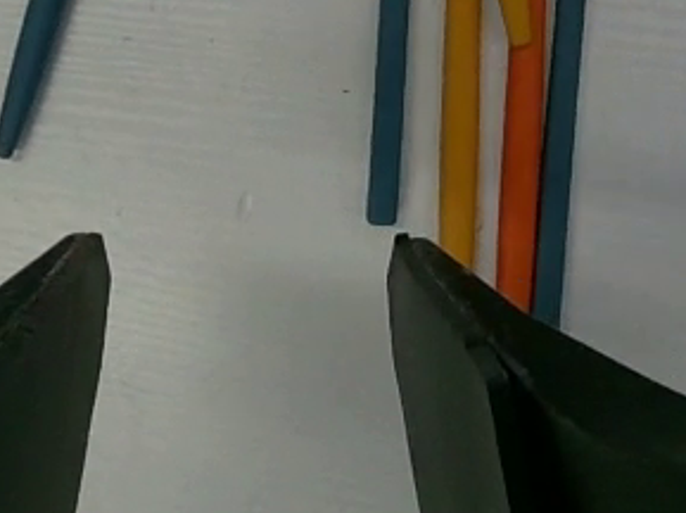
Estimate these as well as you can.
The surface at x=499, y=184 has a depth from the camera of 21 centimeters.
Checking the surface at x=442, y=340 against the surface at x=359, y=433, the farther from the camera turns out to be the surface at x=359, y=433.
From the viewpoint of this photo, the surface at x=523, y=157 is 21 centimeters away.
The distance from the camera to the surface at x=302, y=15 is 20 centimeters.
Measured in 3D, the distance from the surface at x=442, y=340 to the surface at x=302, y=15 is 11 centimeters.
From where the picture was taken, the surface at x=653, y=288 is about 22 centimeters away.
